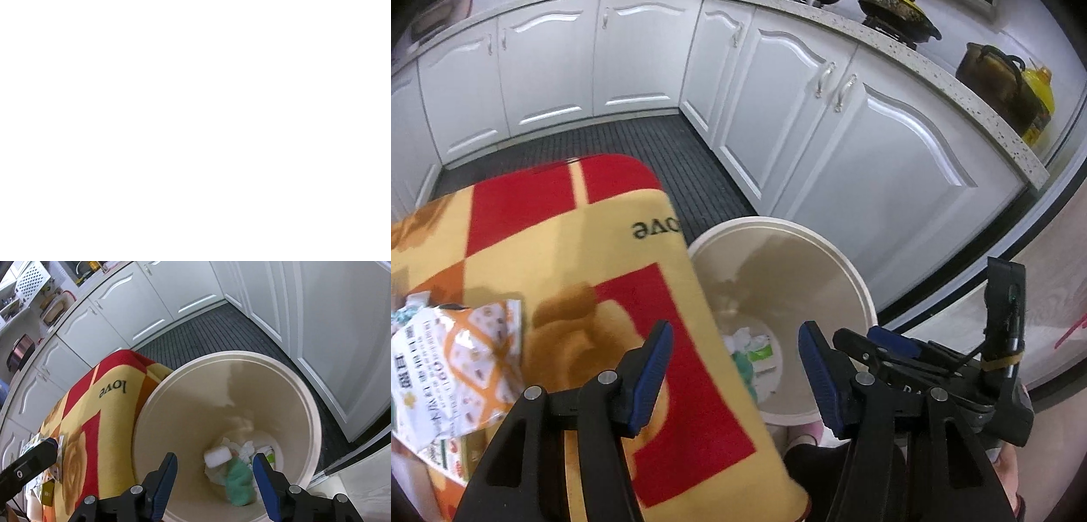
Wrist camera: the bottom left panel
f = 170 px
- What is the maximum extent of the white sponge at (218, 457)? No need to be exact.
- roughly 6 cm
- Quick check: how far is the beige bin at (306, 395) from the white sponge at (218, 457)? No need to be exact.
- roughly 25 cm
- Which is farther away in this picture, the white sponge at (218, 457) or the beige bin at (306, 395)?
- the white sponge
